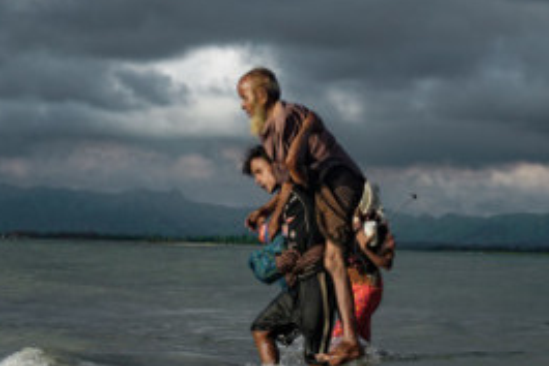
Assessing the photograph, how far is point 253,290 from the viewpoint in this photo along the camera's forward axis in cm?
3794

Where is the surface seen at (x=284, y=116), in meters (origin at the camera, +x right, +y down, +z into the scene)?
(0.10, -0.57, 8.78)

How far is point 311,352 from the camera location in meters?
9.23

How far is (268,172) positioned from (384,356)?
666 cm

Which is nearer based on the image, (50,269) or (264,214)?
(264,214)

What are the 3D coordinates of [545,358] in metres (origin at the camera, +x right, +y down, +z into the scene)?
(4.20, 2.74, 15.18)

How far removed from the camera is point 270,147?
8.90m

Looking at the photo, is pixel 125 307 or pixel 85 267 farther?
pixel 85 267

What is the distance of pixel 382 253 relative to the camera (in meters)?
12.2

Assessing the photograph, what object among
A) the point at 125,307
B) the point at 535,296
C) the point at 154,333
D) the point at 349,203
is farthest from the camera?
the point at 535,296

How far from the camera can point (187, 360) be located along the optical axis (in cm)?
1445

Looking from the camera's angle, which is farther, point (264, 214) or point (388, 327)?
point (388, 327)

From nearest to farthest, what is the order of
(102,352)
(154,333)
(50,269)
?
(102,352), (154,333), (50,269)

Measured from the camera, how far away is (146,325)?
2122 centimetres

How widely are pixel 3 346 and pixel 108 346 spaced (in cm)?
154

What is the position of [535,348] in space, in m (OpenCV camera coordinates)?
(4.64, 2.96, 17.45)

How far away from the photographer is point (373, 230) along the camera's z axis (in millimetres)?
12038

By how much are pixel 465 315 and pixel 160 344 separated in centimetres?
1157

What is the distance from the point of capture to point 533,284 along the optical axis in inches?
2016

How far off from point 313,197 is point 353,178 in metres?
0.41

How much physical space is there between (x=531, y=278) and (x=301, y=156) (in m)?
55.9

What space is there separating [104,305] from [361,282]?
54.5ft

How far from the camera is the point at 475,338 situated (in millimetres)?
19492
